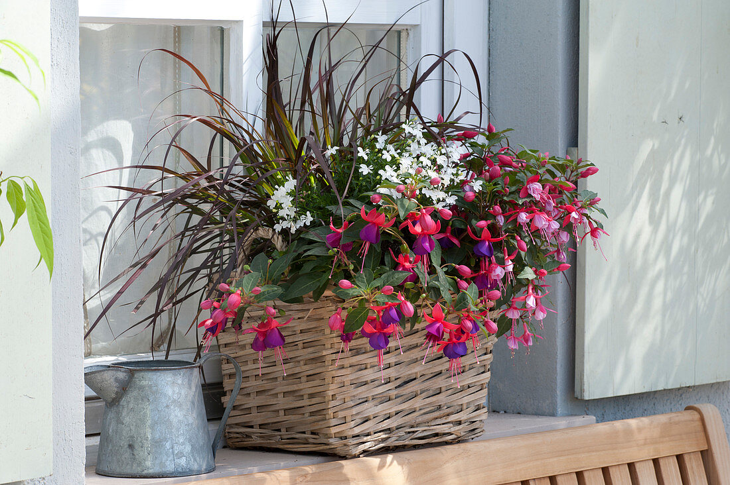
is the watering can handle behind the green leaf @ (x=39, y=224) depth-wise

yes

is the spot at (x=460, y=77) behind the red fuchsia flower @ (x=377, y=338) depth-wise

yes

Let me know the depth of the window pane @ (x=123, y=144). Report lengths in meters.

~1.88 metres

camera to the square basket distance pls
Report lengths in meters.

~1.70 metres

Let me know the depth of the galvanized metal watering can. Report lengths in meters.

~1.66 metres

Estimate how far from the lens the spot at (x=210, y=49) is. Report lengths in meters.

~1.94 metres

